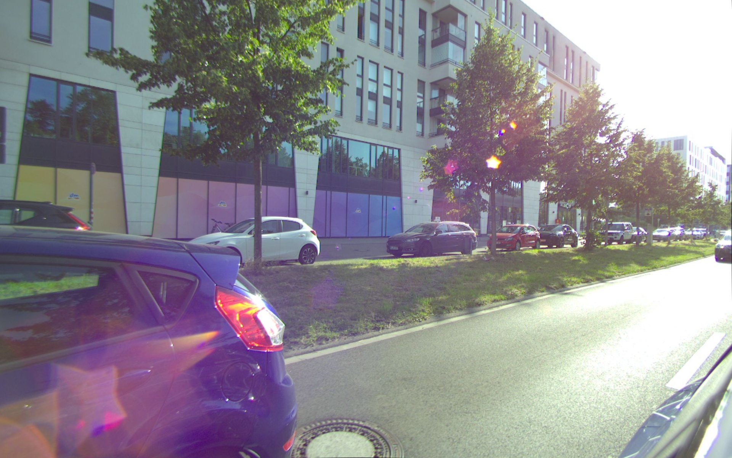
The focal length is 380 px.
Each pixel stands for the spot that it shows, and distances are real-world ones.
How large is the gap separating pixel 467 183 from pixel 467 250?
158 inches

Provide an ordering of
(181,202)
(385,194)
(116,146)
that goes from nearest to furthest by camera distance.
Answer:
(116,146)
(181,202)
(385,194)

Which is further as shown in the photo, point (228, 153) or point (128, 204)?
point (128, 204)

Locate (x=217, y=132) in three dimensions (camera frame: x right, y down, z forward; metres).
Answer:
(-2.86, -1.76, 7.55)

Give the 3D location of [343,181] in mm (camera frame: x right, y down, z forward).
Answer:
(-1261, -2942, 26730)

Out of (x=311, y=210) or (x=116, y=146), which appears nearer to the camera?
(x=116, y=146)

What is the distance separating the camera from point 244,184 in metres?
22.1

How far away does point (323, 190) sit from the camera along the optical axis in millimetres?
25675

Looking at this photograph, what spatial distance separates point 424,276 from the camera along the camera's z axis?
383 inches

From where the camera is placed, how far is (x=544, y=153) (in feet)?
43.8

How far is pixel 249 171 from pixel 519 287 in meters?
17.6

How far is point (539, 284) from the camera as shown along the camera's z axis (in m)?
9.19

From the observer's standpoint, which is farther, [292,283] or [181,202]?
[181,202]

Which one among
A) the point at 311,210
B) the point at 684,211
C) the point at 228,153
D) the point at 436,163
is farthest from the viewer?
the point at 684,211

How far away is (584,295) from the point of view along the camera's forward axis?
8.26 meters

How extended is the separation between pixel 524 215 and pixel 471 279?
37379 mm

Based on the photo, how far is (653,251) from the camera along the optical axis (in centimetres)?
2201

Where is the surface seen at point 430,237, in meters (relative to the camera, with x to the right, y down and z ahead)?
(2.85, 0.51, 15.52)

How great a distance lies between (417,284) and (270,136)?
4.53 metres

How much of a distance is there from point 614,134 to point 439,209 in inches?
593

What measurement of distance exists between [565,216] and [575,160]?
1337 inches

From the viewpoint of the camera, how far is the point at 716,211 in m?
45.6

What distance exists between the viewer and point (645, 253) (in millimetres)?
20286
